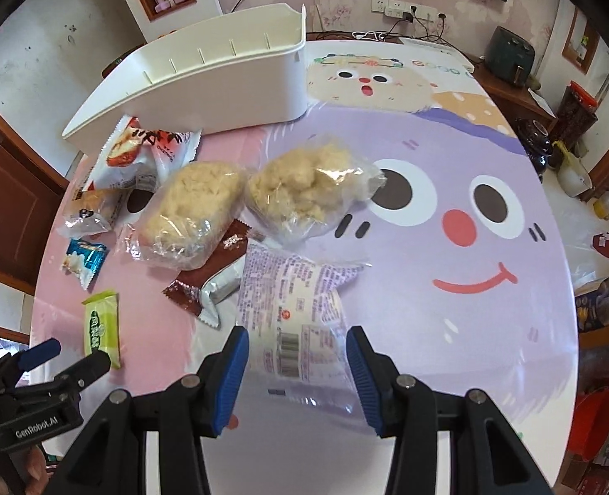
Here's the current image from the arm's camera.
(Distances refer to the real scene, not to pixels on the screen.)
straight-line distance the spot at (430, 223) to the spot at (141, 386): 26.3 centimeters
depth at the spot at (346, 223): 18.5 centimeters
the spot at (356, 73) z-depth: 27.1 centimeters
the spot at (208, 179) ↔ the spot at (356, 73) distance: 24.7 centimeters
the spot at (167, 335) camera range: 16.4 centimeters
Euclidean distance the spot at (167, 335) to the spot at (334, 466): 15.3 centimeters
camera-to-spot at (430, 223) distance: 17.9 centimeters
